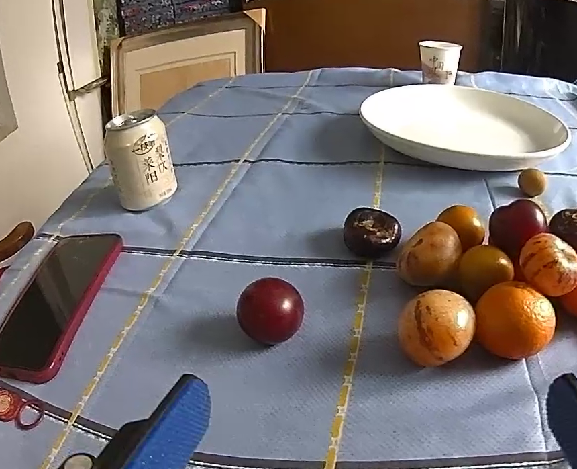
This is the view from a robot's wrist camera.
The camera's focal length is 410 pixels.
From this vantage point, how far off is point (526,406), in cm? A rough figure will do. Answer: 17 cm.
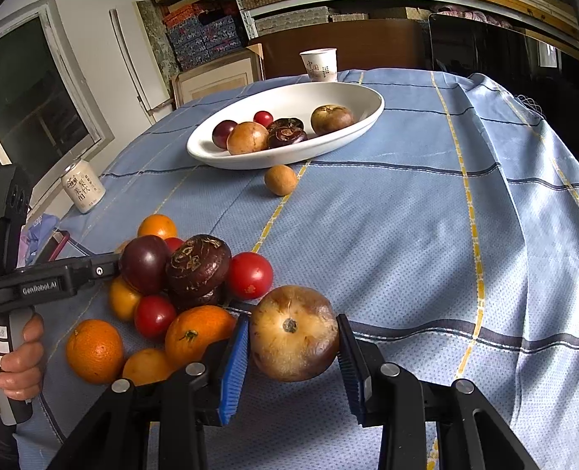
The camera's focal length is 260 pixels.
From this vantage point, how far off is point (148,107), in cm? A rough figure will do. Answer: 132 cm.
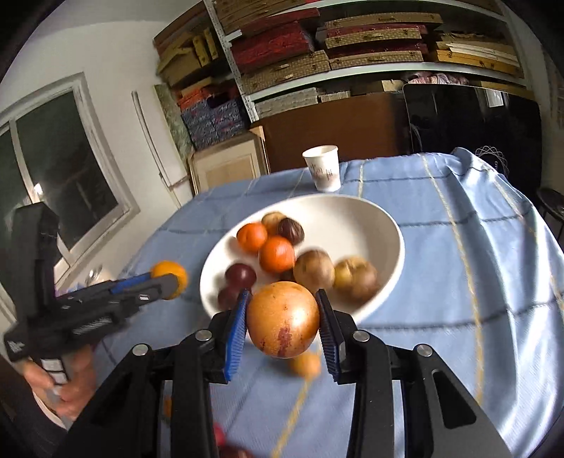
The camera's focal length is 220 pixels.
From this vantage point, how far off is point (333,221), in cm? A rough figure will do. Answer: 33 cm.
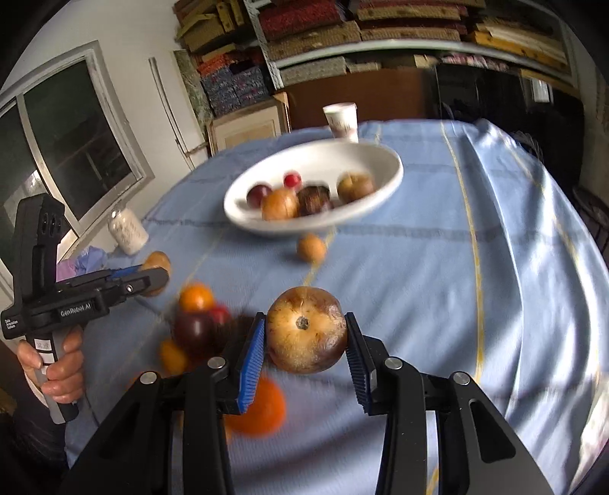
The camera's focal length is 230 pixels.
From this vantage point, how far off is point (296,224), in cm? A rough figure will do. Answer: 23 cm.
